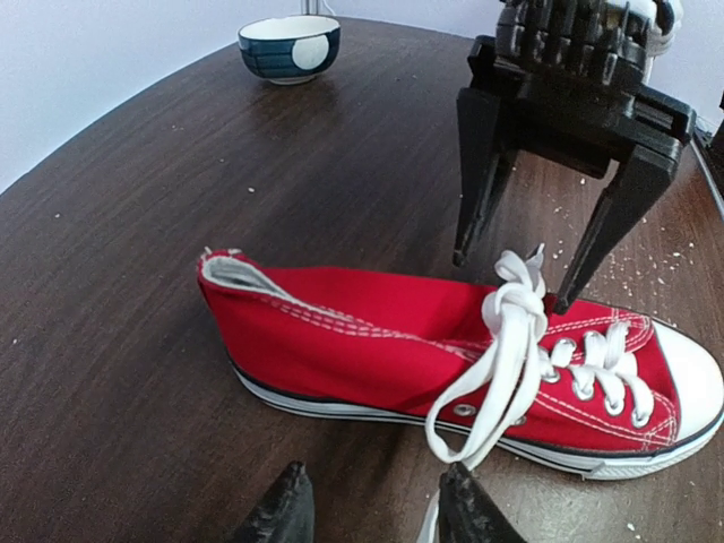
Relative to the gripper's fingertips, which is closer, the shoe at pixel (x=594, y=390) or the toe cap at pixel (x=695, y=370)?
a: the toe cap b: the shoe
b: the shoe
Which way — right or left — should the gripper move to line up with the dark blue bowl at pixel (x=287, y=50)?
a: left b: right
a: left
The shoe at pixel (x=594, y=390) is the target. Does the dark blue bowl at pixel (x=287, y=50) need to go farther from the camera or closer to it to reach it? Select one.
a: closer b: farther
a: closer
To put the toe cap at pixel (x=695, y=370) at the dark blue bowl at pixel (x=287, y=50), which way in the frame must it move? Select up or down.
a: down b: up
b: up
